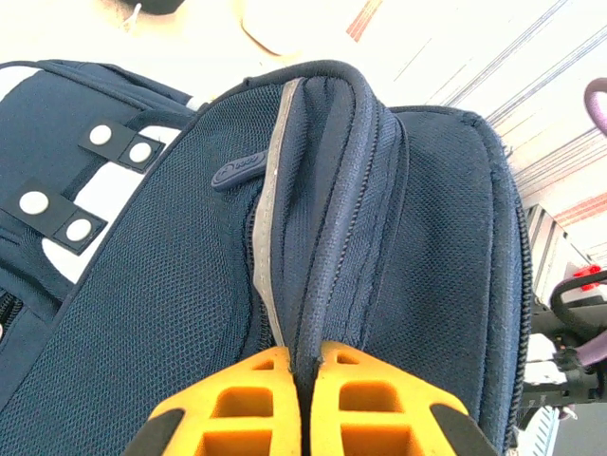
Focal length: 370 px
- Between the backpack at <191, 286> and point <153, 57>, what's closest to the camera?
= backpack at <191, 286>
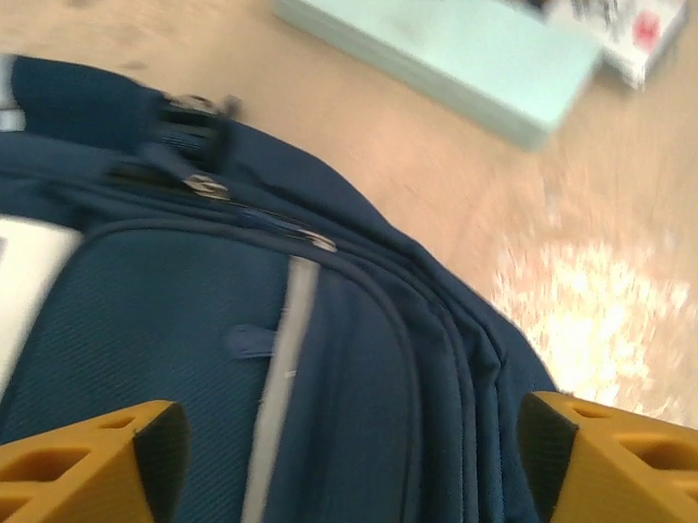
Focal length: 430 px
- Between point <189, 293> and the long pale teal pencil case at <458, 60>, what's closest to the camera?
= point <189, 293>
